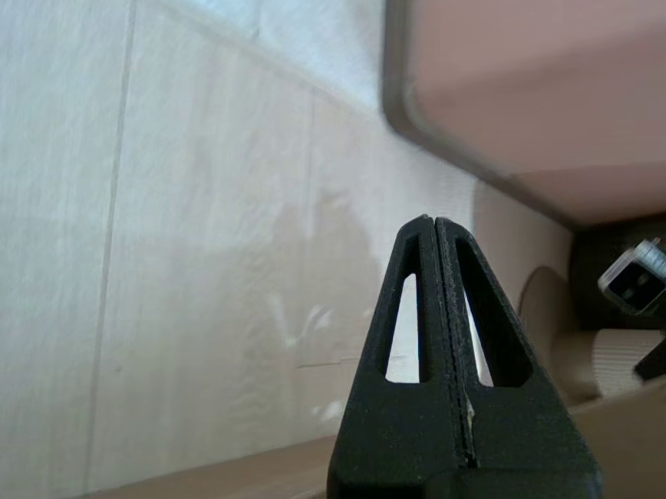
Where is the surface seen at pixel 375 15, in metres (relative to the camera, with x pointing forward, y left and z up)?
(0.564, -0.049, 0.263)

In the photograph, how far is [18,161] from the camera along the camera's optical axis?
12.01 inches

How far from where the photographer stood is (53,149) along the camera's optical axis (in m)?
0.316

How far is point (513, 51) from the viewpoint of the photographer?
1.602 feet

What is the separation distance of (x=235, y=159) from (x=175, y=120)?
0.055 m

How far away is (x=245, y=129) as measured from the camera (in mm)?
419

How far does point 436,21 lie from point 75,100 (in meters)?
0.397

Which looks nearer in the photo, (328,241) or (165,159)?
(165,159)

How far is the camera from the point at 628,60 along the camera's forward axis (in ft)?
1.467

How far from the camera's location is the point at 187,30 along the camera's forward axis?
1.281 feet

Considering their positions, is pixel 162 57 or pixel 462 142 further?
pixel 462 142

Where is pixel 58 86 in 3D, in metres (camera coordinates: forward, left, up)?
(0.326, 0.166, 0.099)

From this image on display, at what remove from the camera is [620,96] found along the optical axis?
0.510 m

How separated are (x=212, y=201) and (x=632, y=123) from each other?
1.567 feet

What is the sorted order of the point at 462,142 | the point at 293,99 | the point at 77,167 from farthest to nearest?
the point at 462,142
the point at 293,99
the point at 77,167

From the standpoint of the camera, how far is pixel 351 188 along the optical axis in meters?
0.521

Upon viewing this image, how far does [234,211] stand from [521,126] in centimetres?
37.7

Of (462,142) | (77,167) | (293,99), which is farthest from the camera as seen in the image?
(462,142)

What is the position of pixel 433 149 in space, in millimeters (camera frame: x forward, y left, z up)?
(639, -131, 129)

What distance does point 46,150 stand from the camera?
0.315m

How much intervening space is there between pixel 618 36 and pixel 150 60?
387mm

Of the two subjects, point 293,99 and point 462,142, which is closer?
point 293,99

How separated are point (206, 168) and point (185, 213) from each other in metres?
0.038
